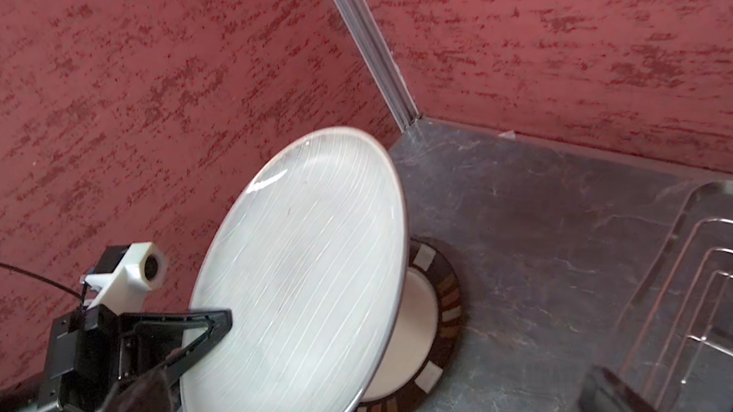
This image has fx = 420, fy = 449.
### Is the dish rack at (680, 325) positioned less than 200 mm from the arm's fingertips?
a) No b) Yes
a

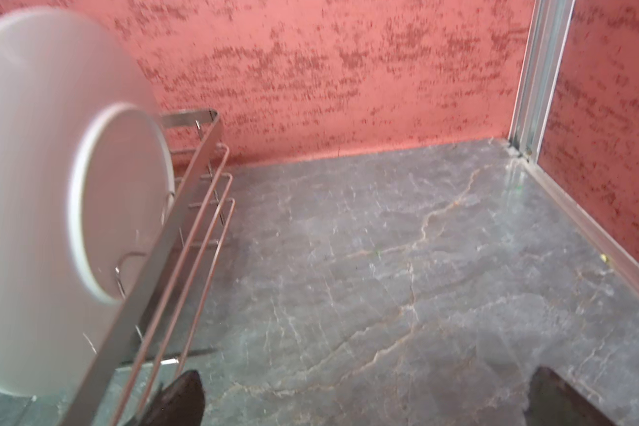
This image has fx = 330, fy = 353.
### Is the rack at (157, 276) positioned less than 230 mm from the arm's fingertips?
a) Yes b) No
a

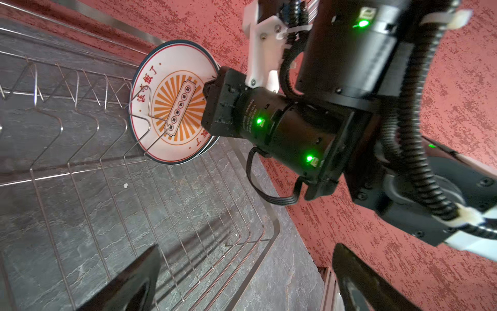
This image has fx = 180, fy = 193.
### Is the dish rack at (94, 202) positioned less than 150 mm from the arm's fingertips?
a) Yes b) No
b

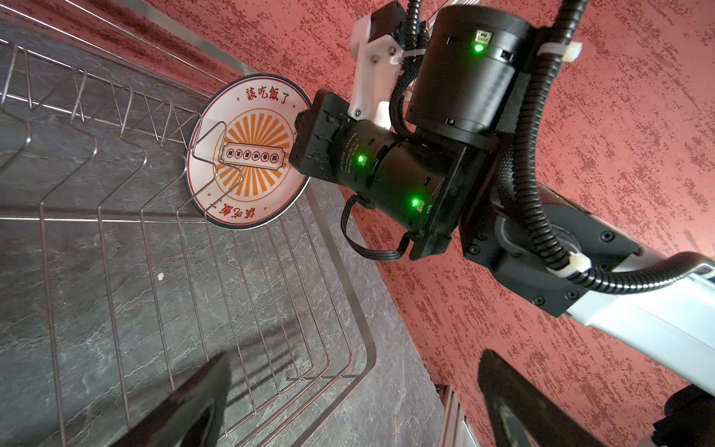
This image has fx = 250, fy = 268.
### Is the dish rack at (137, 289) positioned less than 200 mm from the arm's fingertips?
a) No b) Yes
a

